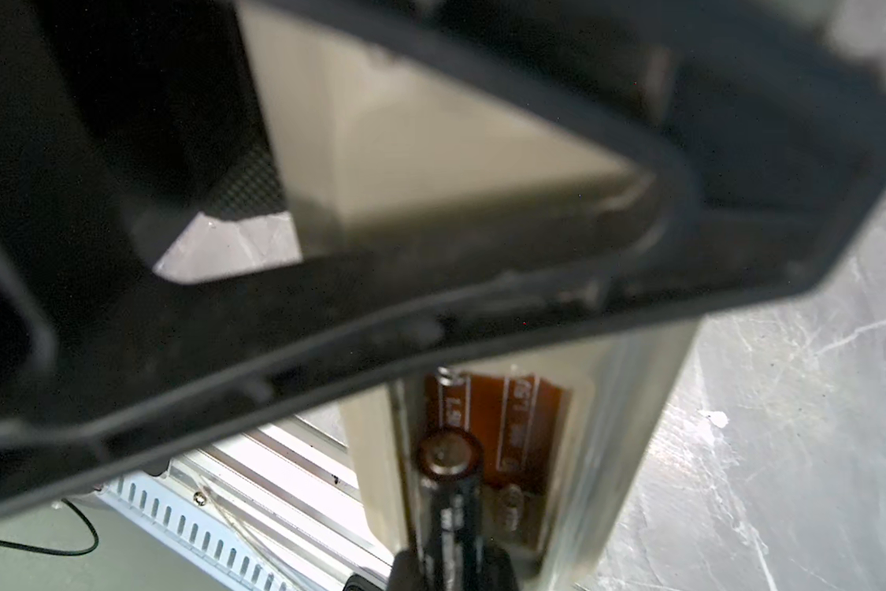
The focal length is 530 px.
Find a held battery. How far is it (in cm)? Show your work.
Position in the image: (448, 519)
Opposite edges: (419, 542), (485, 540)
Span in the image = √((485 − 419)² + (542 − 540)²) = 66 px
Physical span ≈ 1.0 cm
Depth = focal length × physical span / span in the image = 530 × 1.0 / 66 = 8.0 cm
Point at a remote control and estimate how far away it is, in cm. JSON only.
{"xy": [621, 439], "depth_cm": 7.0}
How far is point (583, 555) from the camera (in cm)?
9.4
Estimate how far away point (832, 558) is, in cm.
25.9
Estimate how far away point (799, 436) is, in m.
0.252
